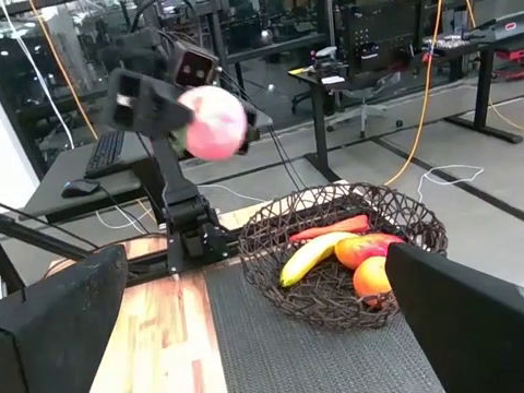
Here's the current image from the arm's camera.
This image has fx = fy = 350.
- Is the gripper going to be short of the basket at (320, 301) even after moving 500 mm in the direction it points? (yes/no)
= No.
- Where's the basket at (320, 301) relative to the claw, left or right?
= right
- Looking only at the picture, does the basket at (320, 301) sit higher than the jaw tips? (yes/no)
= No.
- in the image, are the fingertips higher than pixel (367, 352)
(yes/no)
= Yes.
